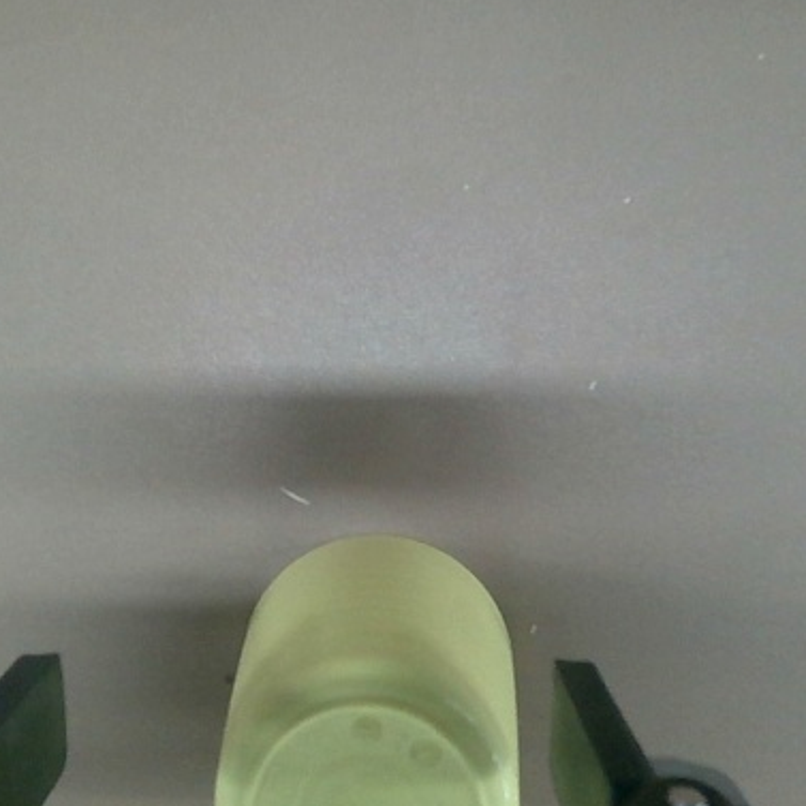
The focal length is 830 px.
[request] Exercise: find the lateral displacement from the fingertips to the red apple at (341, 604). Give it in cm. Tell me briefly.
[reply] I don't see any red apple in this image.
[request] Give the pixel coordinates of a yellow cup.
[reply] (373, 719)
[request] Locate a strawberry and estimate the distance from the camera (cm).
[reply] The camera can't see the strawberry from here.
